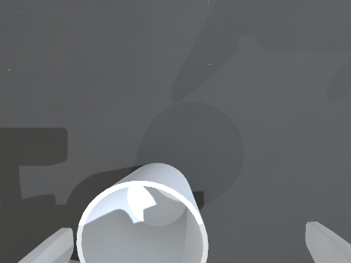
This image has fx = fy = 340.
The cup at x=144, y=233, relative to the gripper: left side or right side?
Confirmed: left.
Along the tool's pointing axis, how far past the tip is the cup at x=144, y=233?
Estimated 0.103 m.
